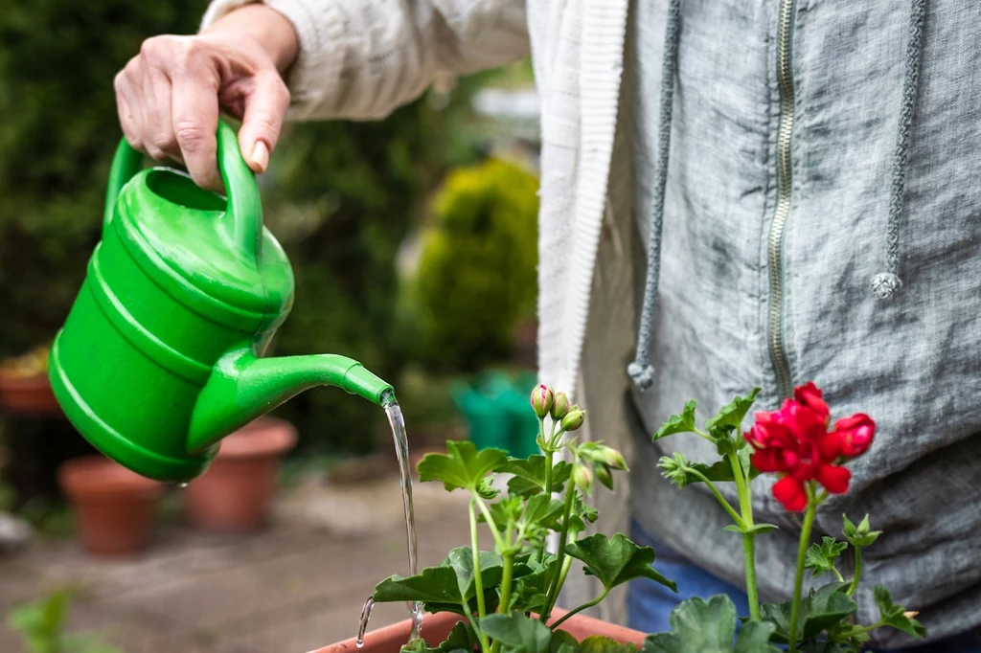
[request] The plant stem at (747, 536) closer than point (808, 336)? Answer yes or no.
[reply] Yes.
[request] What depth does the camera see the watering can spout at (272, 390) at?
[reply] 99.9 cm.
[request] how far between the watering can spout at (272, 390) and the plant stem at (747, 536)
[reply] 32.0 cm.
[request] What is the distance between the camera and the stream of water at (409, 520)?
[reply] 93.6 cm.
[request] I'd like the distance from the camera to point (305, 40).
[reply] 124.7 cm.
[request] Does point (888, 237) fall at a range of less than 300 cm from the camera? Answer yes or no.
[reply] Yes.
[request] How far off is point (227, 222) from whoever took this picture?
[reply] 104.9 cm.
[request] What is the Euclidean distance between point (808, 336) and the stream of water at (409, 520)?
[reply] 31.8 cm.
